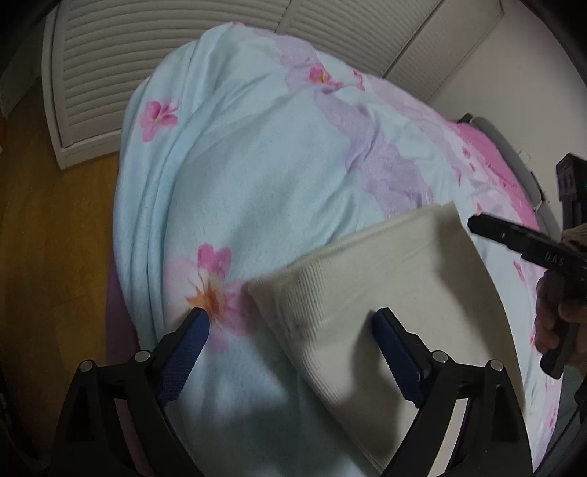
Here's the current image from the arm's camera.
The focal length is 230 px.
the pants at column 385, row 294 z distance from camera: 12 cm
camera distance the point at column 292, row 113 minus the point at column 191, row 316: 8 cm
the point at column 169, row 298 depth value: 10 cm
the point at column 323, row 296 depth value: 9 cm
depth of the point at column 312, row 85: 22 cm
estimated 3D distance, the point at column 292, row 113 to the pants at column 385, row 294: 16 cm
